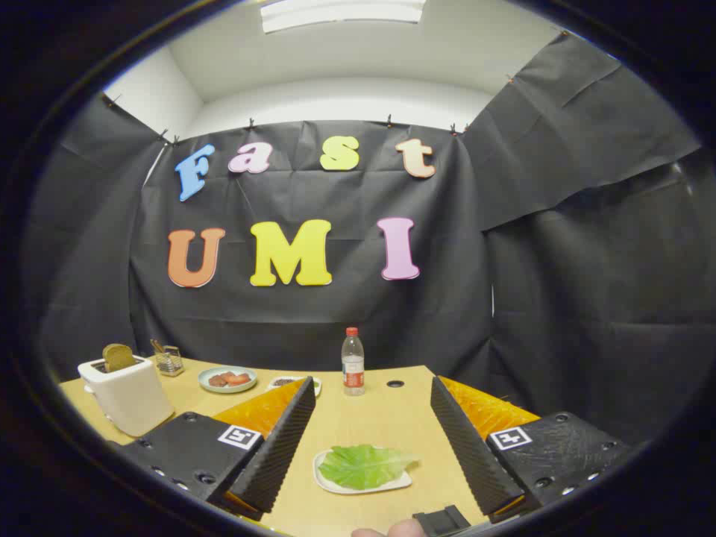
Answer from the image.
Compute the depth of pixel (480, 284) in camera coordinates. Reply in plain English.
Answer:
Depth: 38.1 in.
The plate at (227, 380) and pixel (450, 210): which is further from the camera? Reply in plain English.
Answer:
I think pixel (450, 210).
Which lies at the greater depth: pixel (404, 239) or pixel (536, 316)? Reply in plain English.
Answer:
It would be pixel (404, 239).
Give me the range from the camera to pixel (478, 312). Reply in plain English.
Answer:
I'd say 37.4 in.
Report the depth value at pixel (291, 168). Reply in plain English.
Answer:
Its depth is about 41.6 in.
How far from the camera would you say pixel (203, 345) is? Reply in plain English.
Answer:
33.8 in from the camera.
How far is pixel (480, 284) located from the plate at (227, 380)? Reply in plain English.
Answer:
~42.7 in
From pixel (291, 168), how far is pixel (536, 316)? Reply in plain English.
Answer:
Best guess: 50.8 in.
